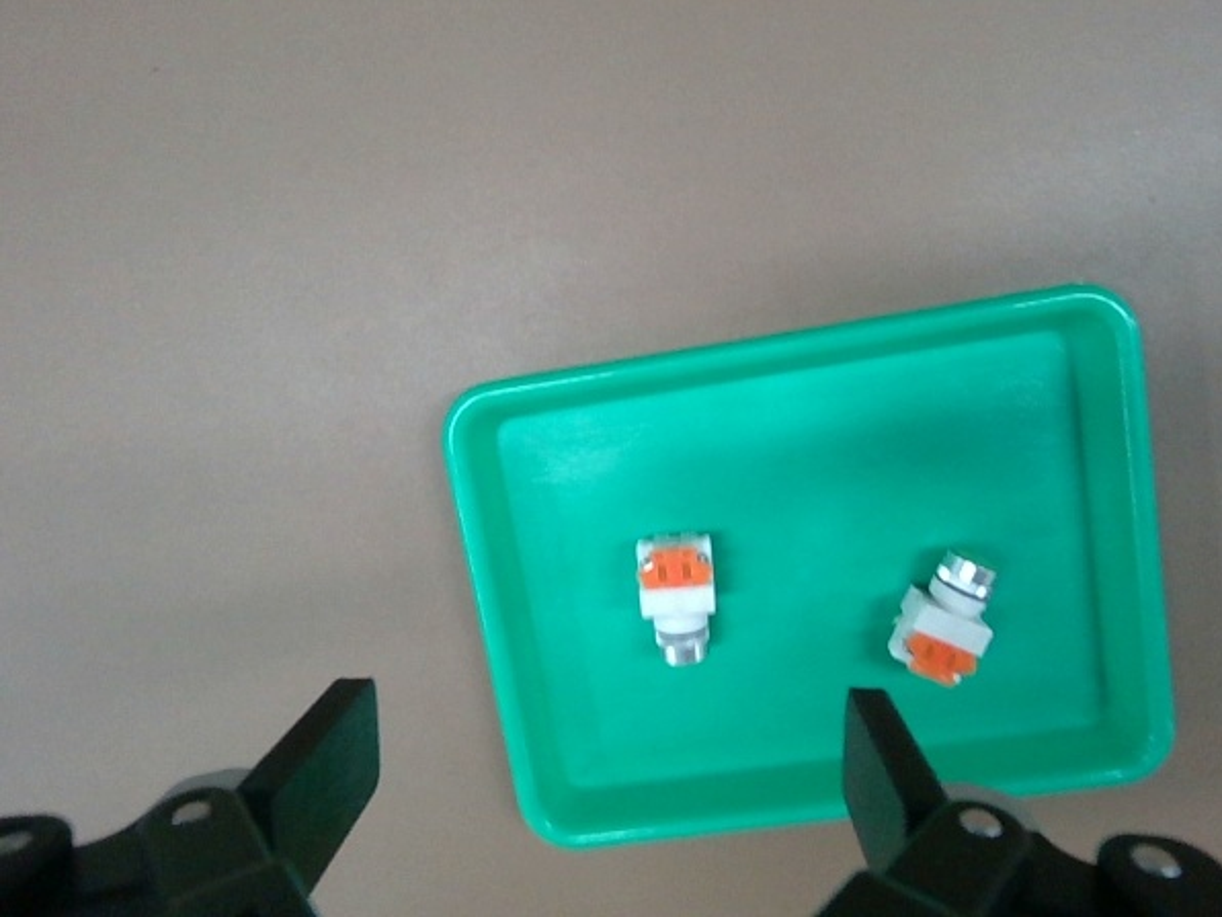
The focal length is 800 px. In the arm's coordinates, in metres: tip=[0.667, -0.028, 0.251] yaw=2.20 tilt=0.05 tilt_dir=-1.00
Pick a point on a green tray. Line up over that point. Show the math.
Green tray: pixel (841, 454)
Spot straight below the gripper: (668, 510)
Error right in the image: about 0.090 m
Error up in the image: about 0.028 m
Image right, in the arm's axes = (cos(yaw), sin(yaw)) = (cos(2.20), sin(2.20)) = (-0.589, 0.808)
Image up, in the arm's axes = (-sin(yaw), cos(yaw)) = (-0.808, -0.589)
Move = error right * image right + error up * image up = 0.090 * (-0.589, 0.808) + 0.028 * (-0.808, -0.589) = (-0.076, 0.056) m
New position = tip + move = (0.667, -0.028) + (-0.076, 0.056) = (0.591, 0.028) m
Distance to move = sqrt((-0.076)^2 + 0.056^2) = 0.094 m
Already lined up (within 0.02 m)? 0.094 >= 0.02, so no
